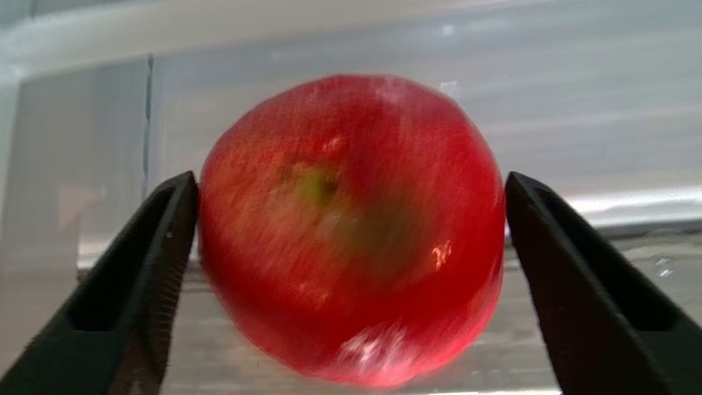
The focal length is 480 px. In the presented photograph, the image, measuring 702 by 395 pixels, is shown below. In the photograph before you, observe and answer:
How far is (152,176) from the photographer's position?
24.8 cm

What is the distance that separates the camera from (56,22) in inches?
8.11

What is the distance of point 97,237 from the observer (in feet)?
0.778

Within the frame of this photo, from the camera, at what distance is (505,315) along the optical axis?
223 millimetres

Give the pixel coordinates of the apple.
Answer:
(352, 229)

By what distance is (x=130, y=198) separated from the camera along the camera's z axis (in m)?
0.240
